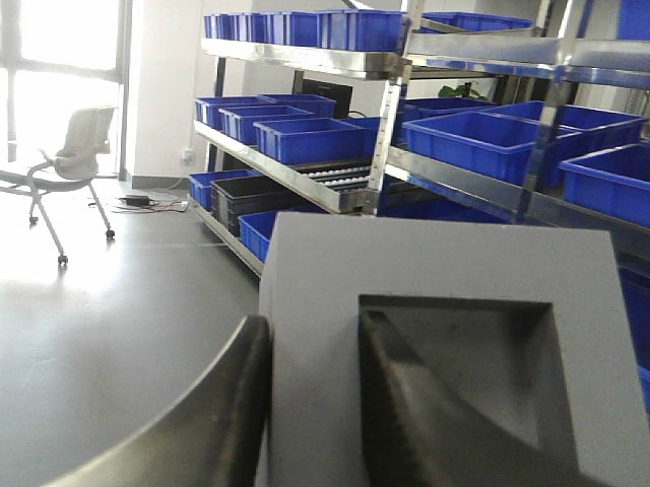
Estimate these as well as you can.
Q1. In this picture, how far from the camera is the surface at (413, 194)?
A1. 215 centimeters.

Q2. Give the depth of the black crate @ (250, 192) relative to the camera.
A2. 304 centimeters.

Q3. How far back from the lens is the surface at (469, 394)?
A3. 13 centimeters.

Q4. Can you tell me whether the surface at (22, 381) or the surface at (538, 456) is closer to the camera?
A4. The surface at (538, 456).

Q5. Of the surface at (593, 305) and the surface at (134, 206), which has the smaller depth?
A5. The surface at (593, 305).

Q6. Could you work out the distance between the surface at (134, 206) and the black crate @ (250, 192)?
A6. 125 centimeters.

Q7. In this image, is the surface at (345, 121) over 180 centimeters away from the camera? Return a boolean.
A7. True

